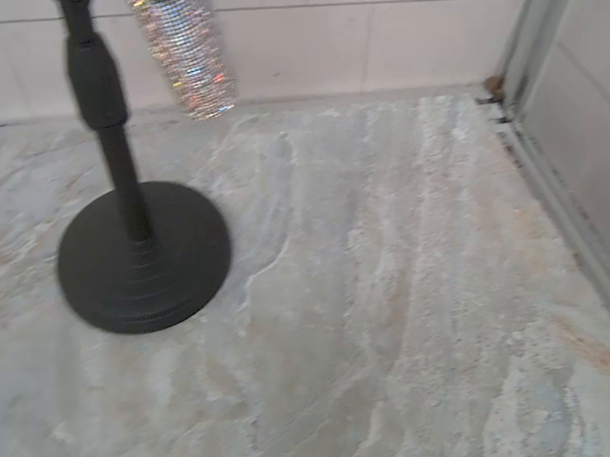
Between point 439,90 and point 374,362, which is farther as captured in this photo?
point 439,90

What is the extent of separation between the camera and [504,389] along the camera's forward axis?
0.983 ft

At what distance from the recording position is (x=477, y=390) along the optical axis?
11.75 inches

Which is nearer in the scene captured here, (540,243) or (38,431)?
(38,431)

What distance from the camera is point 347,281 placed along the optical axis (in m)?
0.35

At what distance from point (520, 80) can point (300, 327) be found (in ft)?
1.14

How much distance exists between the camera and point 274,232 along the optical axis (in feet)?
1.22

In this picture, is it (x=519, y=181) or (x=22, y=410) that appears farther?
(x=519, y=181)

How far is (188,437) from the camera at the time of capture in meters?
0.28

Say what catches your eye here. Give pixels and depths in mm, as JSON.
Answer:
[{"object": "glittery microphone", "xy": [179, 43], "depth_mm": 263}, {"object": "black round-based mic stand", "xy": [142, 256], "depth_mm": 332}]

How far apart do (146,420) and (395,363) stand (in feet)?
0.49

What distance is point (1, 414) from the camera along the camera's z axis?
28.6cm

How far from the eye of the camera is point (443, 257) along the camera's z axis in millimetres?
361

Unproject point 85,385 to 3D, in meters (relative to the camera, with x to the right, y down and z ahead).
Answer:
(-0.127, 0.086, 0.296)

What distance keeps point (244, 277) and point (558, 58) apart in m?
0.35

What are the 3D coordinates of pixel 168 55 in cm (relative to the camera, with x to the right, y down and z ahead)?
(-7.2, -8.5, 26.9)

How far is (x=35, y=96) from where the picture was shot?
454 millimetres

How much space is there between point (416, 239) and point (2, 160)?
1.093ft
